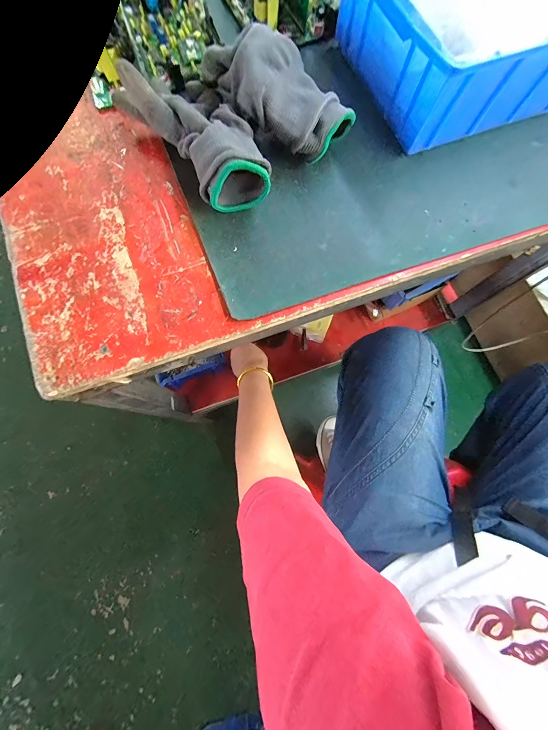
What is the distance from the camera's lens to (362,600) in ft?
0.53

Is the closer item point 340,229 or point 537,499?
point 340,229

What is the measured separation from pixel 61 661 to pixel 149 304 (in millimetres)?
1163

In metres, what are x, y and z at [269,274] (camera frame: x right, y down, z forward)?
(-0.004, -0.090, 0.283)

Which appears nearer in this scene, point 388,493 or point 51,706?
point 388,493

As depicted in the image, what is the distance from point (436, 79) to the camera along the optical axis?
251 mm

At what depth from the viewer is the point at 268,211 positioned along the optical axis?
0.979 feet

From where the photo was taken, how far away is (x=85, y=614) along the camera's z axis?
84.2 cm

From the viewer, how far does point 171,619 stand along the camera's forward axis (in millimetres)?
850

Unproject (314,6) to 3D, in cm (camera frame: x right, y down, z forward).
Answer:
(5.1, -44.8, 35.7)

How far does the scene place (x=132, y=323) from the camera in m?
0.27

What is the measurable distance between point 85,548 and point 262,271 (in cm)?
107.7

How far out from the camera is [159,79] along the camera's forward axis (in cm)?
31.8

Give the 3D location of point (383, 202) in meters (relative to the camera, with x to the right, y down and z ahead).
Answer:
(0.116, -0.172, 0.302)

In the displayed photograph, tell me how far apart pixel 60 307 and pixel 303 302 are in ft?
0.75

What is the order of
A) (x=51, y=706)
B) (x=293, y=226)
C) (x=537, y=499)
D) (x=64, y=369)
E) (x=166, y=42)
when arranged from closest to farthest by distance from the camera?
(x=64, y=369) → (x=293, y=226) → (x=166, y=42) → (x=537, y=499) → (x=51, y=706)

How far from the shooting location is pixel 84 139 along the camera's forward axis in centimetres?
31.3

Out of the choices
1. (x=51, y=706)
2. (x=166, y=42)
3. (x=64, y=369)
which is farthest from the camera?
(x=51, y=706)

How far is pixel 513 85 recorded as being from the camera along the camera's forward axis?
28.8 cm

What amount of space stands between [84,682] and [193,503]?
51.6 centimetres

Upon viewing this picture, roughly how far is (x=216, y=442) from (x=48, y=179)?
0.84 meters

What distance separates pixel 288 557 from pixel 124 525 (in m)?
0.95

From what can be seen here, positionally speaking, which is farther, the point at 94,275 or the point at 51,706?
the point at 51,706
